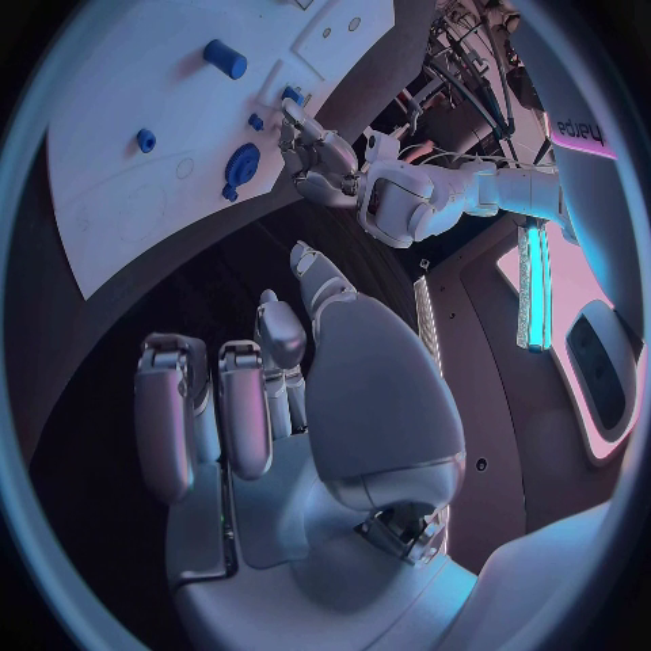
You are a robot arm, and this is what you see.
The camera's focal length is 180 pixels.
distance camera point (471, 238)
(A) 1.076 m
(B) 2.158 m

(B) 2.158 m

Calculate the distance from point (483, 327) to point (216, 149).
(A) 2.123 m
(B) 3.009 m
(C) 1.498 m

(A) 2.123 m

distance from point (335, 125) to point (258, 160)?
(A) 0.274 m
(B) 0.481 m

(A) 0.274 m

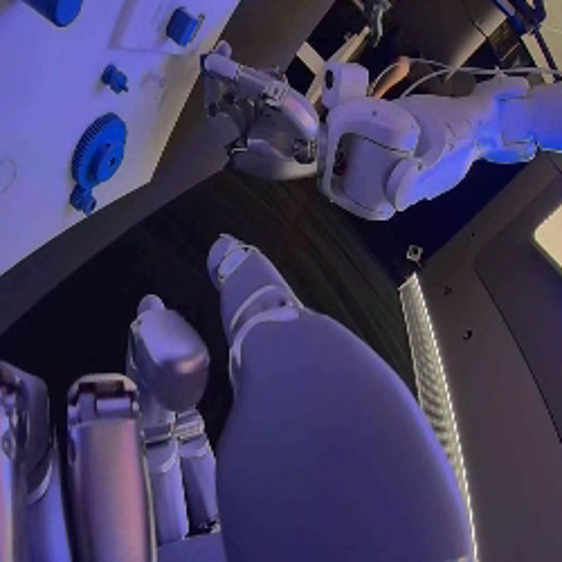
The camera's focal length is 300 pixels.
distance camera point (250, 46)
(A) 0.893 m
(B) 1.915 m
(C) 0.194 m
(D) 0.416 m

(D) 0.416 m

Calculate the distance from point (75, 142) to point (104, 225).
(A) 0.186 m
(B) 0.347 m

(A) 0.186 m

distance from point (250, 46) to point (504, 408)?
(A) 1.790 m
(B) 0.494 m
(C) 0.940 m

(A) 1.790 m

